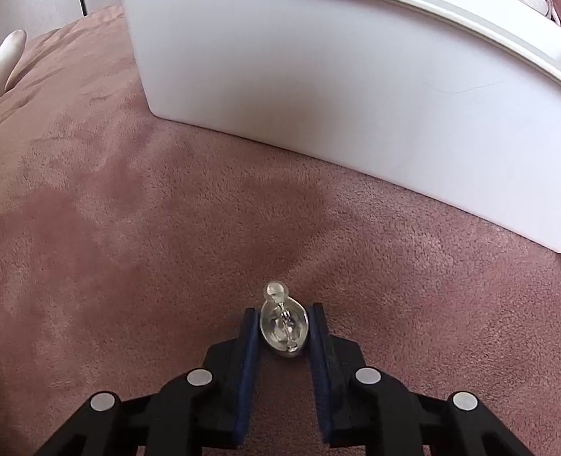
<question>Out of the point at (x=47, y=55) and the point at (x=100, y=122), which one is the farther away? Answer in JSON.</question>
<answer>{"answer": "point at (x=47, y=55)"}</answer>
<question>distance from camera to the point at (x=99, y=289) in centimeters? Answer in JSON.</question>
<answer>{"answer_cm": 11.7}</answer>
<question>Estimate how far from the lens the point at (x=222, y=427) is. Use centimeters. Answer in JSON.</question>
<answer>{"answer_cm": 6.4}</answer>
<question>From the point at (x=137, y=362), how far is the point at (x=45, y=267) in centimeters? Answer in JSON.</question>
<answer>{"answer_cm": 6.5}</answer>
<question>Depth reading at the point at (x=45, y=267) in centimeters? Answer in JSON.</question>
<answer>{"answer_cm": 11.7}</answer>
